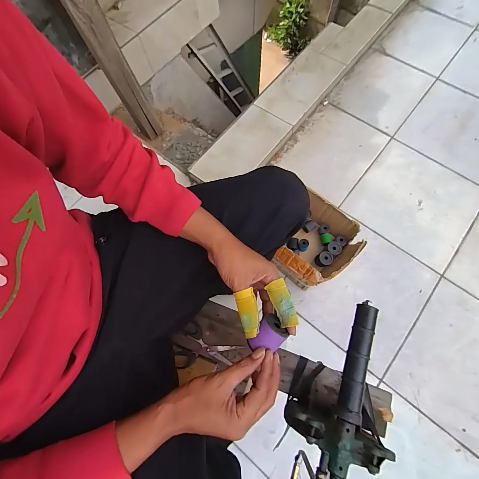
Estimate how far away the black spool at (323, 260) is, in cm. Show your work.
Endpoints: (314, 259), (333, 259)
Physical size ~ 6.5 cm
Size in the image = 333 - 314 = 19 px
Focal length ~ 260 px
Depth = focal length * physical size / size in the image = 260 * 6.5 / 19 = 88.9 cm
